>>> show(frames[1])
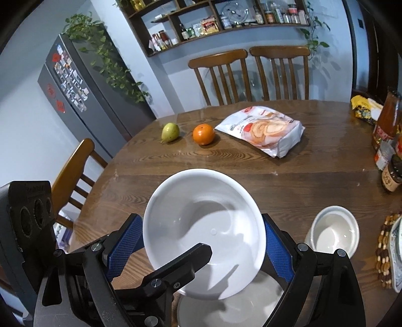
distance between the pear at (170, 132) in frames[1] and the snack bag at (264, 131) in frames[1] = 278 millimeters
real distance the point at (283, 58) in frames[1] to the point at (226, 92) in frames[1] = 524 millimeters
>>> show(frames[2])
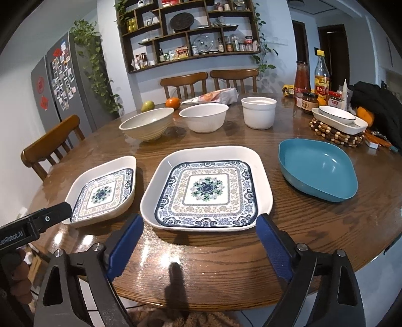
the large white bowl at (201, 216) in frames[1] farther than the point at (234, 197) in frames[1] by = 28 millimeters
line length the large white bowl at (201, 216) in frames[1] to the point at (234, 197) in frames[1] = 46 millimeters
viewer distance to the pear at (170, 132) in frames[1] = 463 millimeters
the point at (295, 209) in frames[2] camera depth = 149 millimeters
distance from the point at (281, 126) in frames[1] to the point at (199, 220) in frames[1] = 267 millimeters
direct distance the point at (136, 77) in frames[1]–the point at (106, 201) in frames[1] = 1204 millimeters
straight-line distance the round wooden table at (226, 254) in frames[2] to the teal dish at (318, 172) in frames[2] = 179 millimeters
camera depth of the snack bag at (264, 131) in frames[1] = 308 millimeters
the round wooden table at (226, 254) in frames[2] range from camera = 126 millimeters
